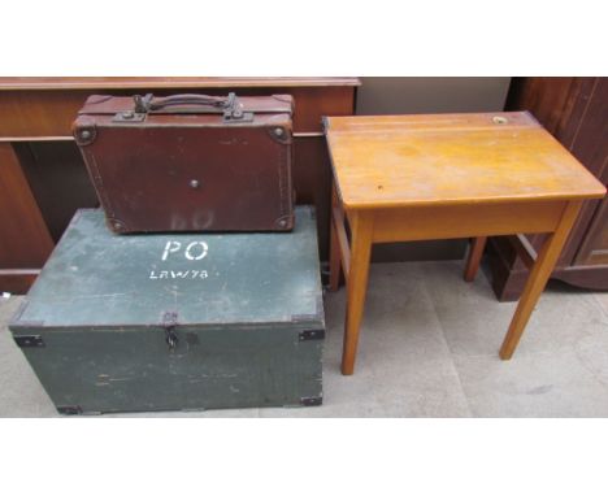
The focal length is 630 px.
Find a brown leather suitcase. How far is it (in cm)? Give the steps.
Position in the image: (190, 161)
Opposite edges: (83, 153), (289, 169)
Size in the image = sqrt((289 - 83)**2 + (169 - 153)**2) = 207 px
Real size ~ 46.6 cm
Distance from the camera = focal length * real size / size in the image = 630 * 46.6 / 207 = 141.8 cm
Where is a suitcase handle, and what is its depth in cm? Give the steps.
Position in the image: (183, 100)
Opposite edges: (135, 103), (238, 101)
Size in the image = sqrt((238 - 135)**2 + (103 - 101)**2) = 103 px
Real size ~ 22.8 cm
Distance from the camera = focal length * real size / size in the image = 630 * 22.8 / 103 = 139.5 cm
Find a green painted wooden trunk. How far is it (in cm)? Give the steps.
Position in the image: (176, 318)
Opposite edges: (9, 326), (321, 316)
Size in the image = sqrt((321 - 9)**2 + (326 - 316)**2) = 312 px
Real size ~ 70.3 cm
Distance from the camera = focal length * real size / size in the image = 630 * 70.3 / 312 = 142.0 cm
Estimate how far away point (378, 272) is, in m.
1.942
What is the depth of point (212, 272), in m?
1.454
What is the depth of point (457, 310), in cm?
180.6
